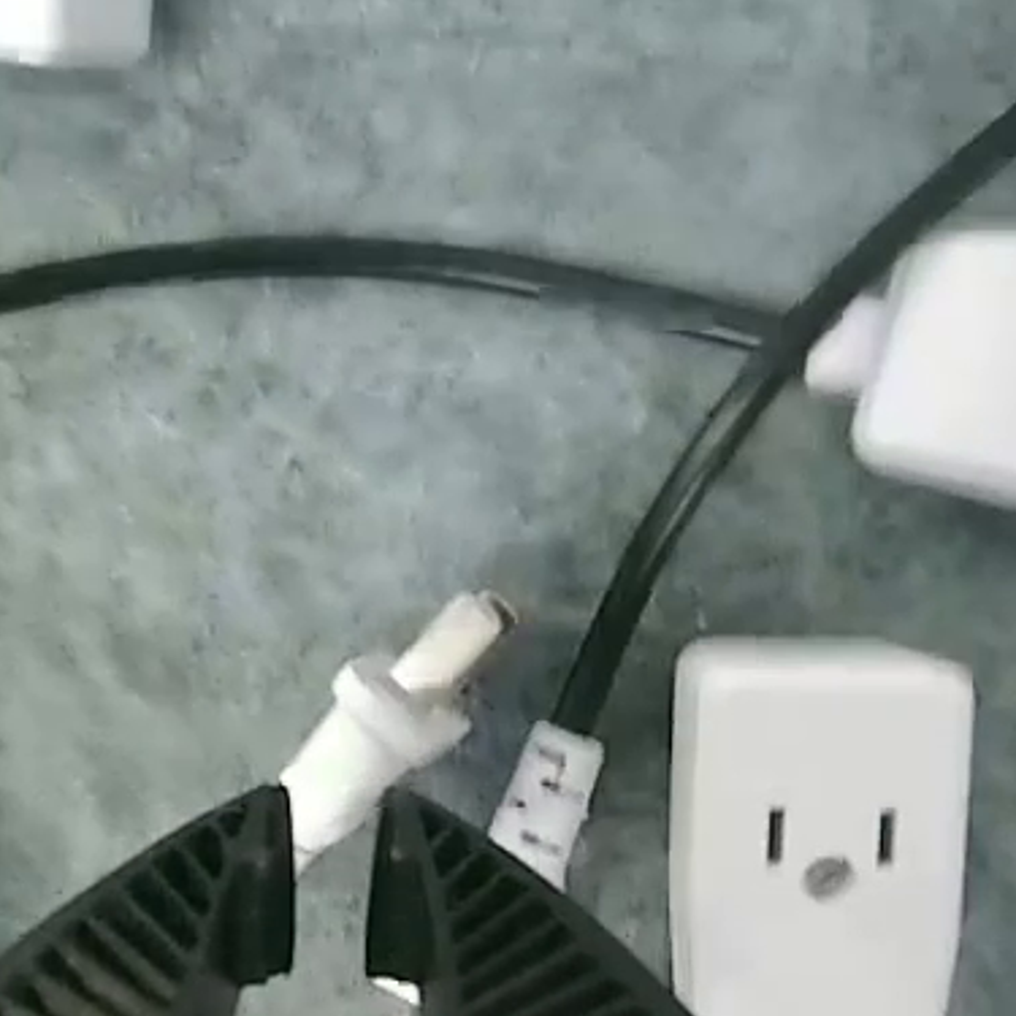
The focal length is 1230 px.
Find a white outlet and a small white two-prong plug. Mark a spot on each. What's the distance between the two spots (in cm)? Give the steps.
White outlet: at (827, 852), depth ≈ 14.5 cm
Small white two-prong plug: at (380, 719), depth ≈ 15.2 cm
Offset in the image plane ≈ 5.4 cm
Depth offset = 15.2 - 14.5 = 0.7 cm
Total distance = √(offset in the image plane² + depth offset²) = √(5.4² + 0.7²) = 5.4 cm
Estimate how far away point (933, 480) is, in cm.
15.2
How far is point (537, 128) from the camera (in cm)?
17.0
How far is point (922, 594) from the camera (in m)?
0.163
